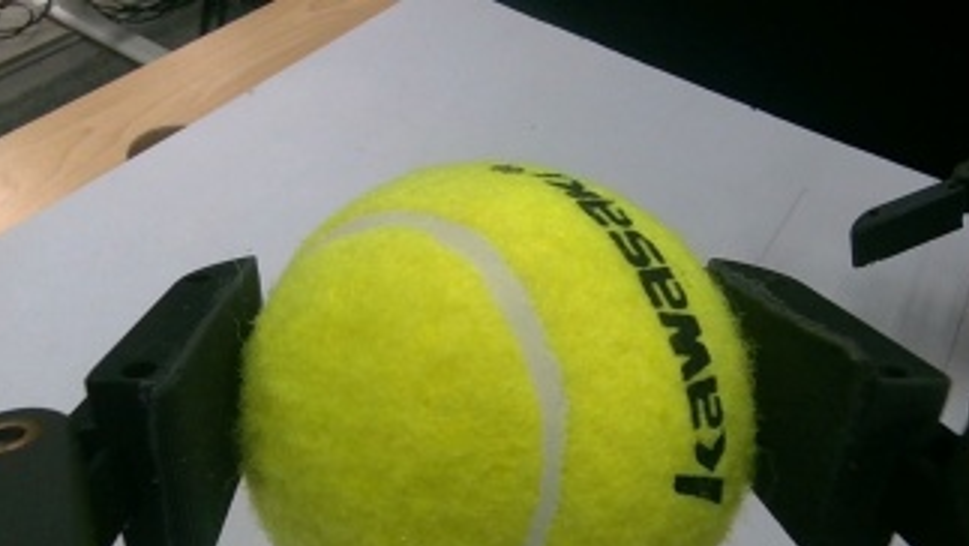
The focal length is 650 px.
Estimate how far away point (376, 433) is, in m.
0.076
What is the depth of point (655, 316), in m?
0.078
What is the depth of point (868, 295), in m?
0.322
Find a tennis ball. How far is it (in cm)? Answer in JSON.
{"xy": [496, 427], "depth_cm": 7.3}
